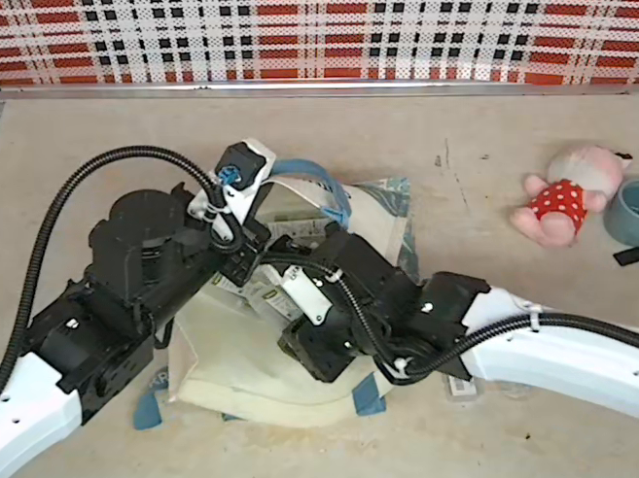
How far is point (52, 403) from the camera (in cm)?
50.1
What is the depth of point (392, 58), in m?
1.269
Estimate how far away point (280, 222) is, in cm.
93.2
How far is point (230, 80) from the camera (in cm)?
128.5
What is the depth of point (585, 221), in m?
1.016
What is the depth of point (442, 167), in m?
1.129
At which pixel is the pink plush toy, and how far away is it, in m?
(574, 187), 1.018 m
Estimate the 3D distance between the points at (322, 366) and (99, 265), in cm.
28.2
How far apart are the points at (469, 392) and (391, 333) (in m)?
0.321
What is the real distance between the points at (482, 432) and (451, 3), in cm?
65.9
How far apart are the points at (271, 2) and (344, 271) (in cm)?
65.3
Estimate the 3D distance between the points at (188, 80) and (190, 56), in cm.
5.0
